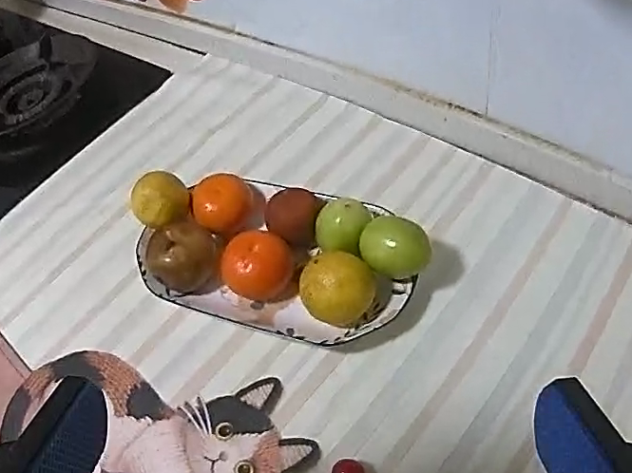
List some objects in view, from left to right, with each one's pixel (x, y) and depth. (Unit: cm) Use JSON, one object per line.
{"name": "yellow fruit", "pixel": [159, 198], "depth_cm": 53.6}
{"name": "brown fruit", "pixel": [184, 255], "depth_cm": 50.6}
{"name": "orange fruit", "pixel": [222, 203], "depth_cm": 55.4}
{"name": "orange fruit", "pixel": [257, 265], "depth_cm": 50.0}
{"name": "white oval plate", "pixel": [288, 317], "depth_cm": 51.2}
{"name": "brown fruit", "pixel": [291, 214], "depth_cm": 53.0}
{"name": "yellow fruit", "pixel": [336, 288], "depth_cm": 46.5}
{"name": "green fruit", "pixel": [339, 226], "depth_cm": 50.6}
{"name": "green fruit", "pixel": [395, 247], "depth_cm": 47.4}

